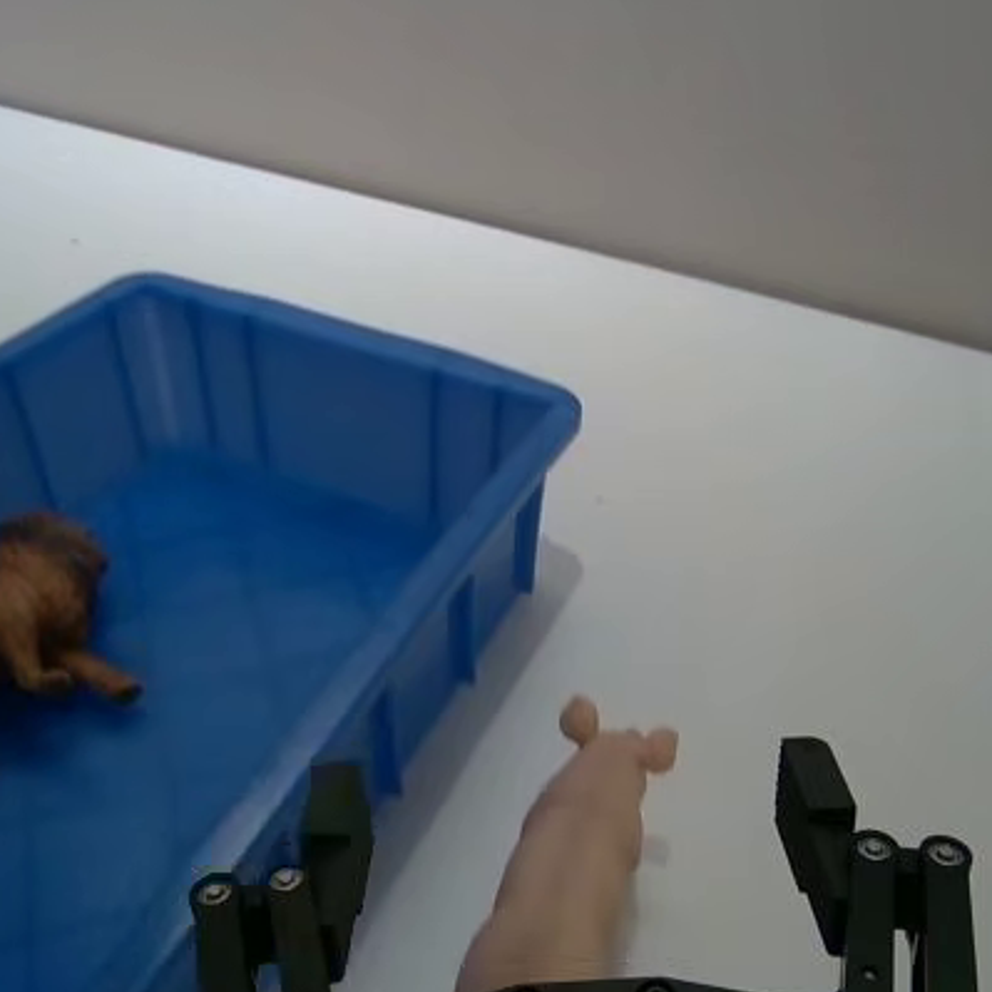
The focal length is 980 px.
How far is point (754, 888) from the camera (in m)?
0.272
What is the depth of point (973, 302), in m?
0.510
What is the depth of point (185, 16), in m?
0.592
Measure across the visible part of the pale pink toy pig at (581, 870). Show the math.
Physical span ~ 2.7 cm
Endpoints: (517, 845), (628, 889)
Span in the image = sqrt((628 - 517)**2 + (889 - 845)**2) = 119 px
